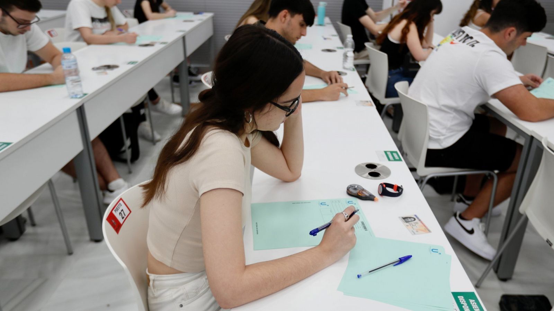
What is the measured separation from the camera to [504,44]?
6.31 feet

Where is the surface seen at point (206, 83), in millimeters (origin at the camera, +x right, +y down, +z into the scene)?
(-379, -388, 2119)

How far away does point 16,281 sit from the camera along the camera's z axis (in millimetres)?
1828

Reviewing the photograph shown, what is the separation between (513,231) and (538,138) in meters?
0.42

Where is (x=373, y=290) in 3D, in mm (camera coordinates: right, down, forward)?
(204, 287, 843)

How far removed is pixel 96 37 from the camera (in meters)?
2.99

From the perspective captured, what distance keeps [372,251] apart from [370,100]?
1.19 meters

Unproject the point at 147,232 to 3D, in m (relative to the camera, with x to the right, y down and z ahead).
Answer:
(-0.39, 0.23, 1.20)

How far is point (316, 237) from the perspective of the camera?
1012mm

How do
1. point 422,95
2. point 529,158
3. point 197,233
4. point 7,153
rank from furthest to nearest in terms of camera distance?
point 422,95 → point 529,158 → point 7,153 → point 197,233

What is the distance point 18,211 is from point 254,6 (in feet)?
6.25

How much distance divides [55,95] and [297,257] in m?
1.58

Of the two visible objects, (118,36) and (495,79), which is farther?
(118,36)

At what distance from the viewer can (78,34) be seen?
314cm

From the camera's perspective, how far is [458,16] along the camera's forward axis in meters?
5.12

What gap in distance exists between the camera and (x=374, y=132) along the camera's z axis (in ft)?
5.37

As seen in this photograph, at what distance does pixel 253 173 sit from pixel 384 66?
5.54 feet

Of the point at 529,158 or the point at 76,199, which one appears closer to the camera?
the point at 529,158

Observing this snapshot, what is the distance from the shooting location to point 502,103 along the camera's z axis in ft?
5.88

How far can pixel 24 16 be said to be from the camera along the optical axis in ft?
6.70

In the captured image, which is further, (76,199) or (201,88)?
(201,88)

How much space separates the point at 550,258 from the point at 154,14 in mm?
4218

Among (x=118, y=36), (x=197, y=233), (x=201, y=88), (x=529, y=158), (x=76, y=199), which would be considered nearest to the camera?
(x=197, y=233)
